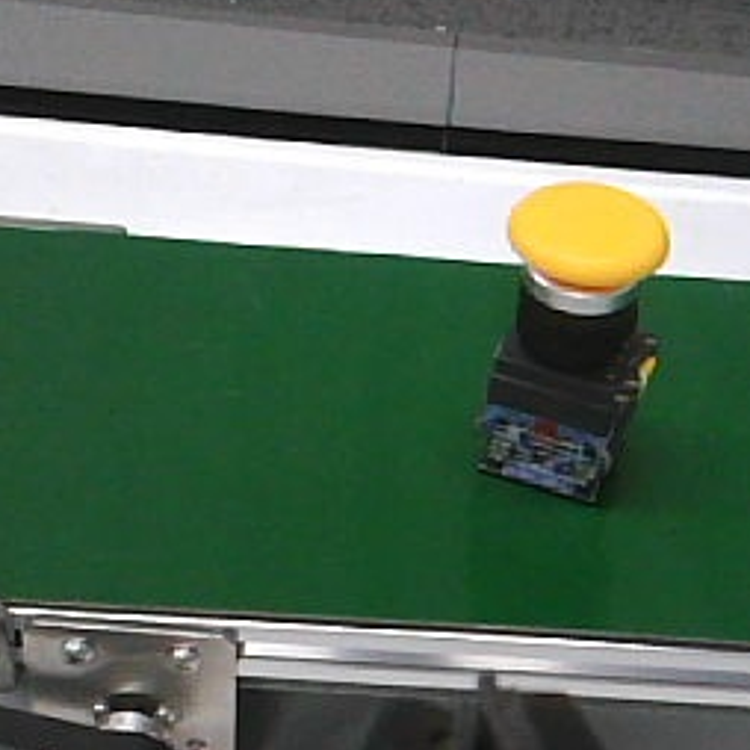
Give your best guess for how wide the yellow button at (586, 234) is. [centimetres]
3.7
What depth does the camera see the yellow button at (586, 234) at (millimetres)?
334
